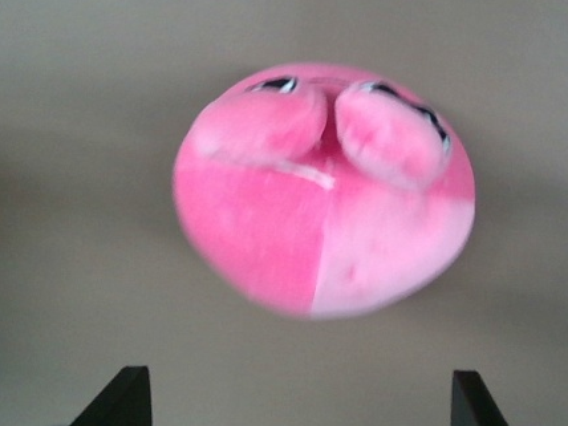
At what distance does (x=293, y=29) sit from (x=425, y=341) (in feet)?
0.876

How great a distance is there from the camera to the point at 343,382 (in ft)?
1.447

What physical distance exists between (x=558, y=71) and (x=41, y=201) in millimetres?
408

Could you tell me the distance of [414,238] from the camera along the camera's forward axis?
27.2 centimetres

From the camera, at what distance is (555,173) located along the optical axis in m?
0.362

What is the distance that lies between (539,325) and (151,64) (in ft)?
1.197

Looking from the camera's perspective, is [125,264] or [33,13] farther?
[125,264]

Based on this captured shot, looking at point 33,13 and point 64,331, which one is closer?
point 33,13

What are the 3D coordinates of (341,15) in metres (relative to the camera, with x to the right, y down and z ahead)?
(0.041, -0.139, 0.355)

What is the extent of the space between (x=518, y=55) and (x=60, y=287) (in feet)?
1.338

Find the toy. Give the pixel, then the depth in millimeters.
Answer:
(325, 187), 244 millimeters

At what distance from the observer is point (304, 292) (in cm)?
28.7

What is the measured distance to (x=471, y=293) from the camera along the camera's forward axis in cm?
40.0

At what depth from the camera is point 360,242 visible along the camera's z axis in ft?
0.860

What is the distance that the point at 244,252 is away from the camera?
0.290 metres

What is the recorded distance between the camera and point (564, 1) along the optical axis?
328 mm

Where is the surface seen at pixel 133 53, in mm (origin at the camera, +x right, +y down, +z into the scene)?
(-110, -117, 387)

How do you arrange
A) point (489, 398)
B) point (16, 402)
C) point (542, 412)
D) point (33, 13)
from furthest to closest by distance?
1. point (16, 402)
2. point (542, 412)
3. point (33, 13)
4. point (489, 398)
